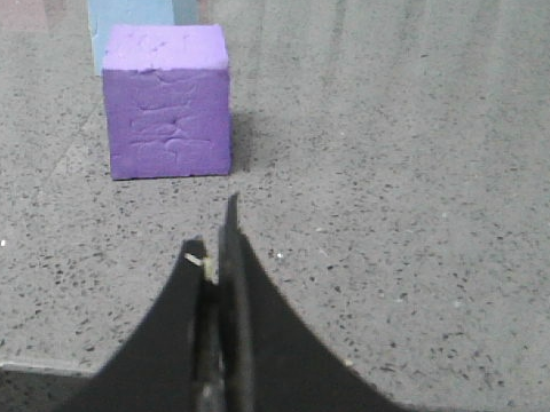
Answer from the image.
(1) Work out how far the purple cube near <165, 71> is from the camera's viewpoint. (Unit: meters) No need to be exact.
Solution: Roughly 0.25 m.
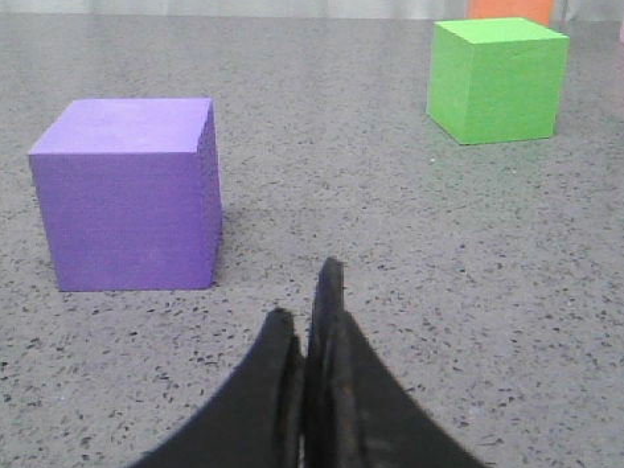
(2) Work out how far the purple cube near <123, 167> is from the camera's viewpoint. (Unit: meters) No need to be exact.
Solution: Roughly 0.23 m.
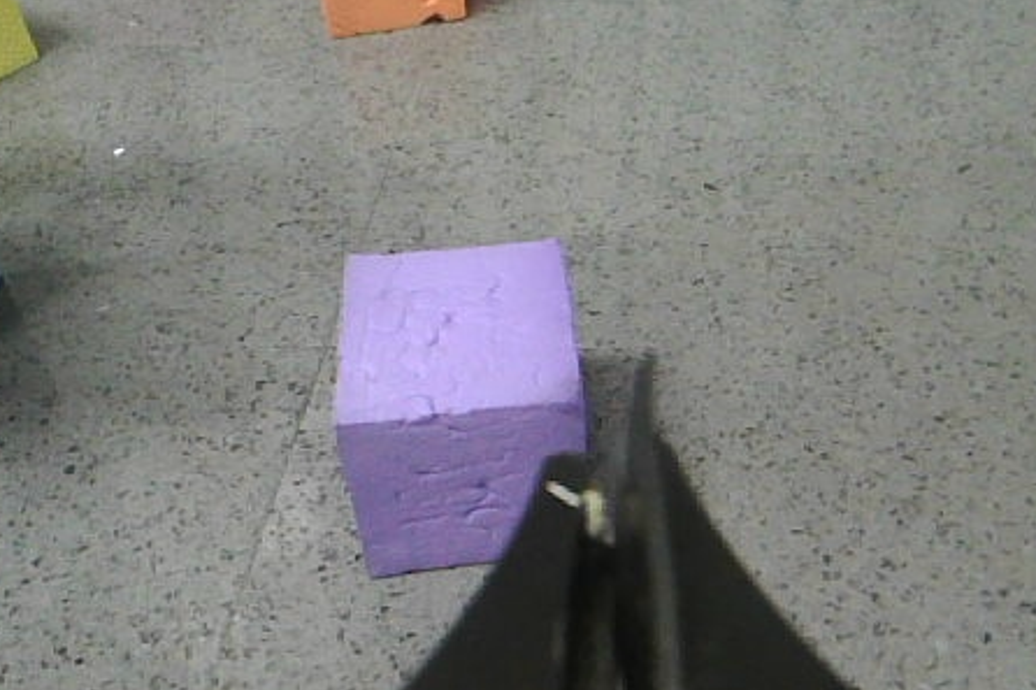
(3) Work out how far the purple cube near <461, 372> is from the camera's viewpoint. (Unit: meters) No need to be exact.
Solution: Roughly 0.27 m.
